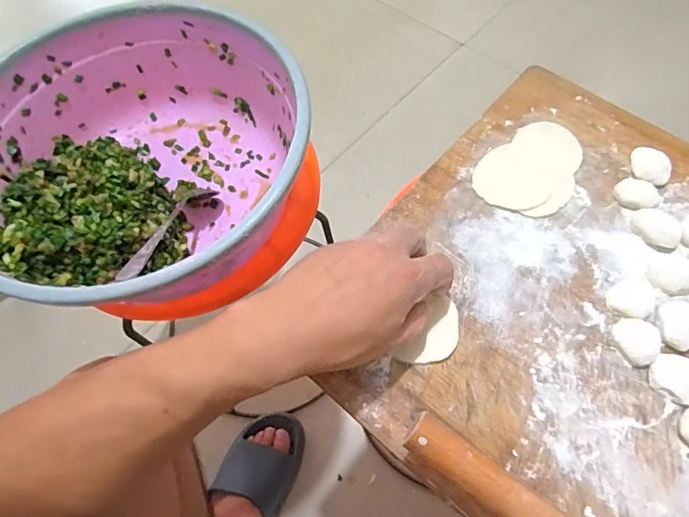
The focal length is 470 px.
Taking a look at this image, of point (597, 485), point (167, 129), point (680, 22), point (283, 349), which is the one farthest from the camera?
point (680, 22)

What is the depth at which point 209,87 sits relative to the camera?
19.47 inches

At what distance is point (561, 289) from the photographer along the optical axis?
375mm

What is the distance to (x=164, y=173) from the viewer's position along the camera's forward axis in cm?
48.6

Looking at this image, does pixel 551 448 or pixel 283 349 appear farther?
pixel 551 448

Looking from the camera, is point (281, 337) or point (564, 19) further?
point (564, 19)

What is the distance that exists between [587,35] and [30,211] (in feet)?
4.902

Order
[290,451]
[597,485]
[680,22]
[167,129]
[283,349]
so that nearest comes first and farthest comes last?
1. [283,349]
2. [597,485]
3. [167,129]
4. [290,451]
5. [680,22]

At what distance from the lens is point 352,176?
1.013 metres

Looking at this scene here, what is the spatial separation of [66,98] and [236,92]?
162mm

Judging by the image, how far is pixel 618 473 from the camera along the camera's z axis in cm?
31.3

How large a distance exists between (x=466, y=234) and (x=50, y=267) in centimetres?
34.2

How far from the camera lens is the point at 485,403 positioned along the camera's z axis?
0.340m

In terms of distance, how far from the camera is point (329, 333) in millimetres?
283

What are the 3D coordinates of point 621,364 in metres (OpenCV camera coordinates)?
(0.210, 0.080, 0.346)

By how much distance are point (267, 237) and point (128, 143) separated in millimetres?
201

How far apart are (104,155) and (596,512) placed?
0.502m

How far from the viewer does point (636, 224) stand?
39.3 centimetres

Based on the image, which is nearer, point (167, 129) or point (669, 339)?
point (669, 339)

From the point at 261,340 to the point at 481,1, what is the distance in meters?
1.421

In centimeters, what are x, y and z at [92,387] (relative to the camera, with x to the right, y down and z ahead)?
(-15.3, 7.8, 29.0)

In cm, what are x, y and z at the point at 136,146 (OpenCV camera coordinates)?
(-21.8, -11.7, 50.1)

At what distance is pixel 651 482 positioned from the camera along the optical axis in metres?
0.310
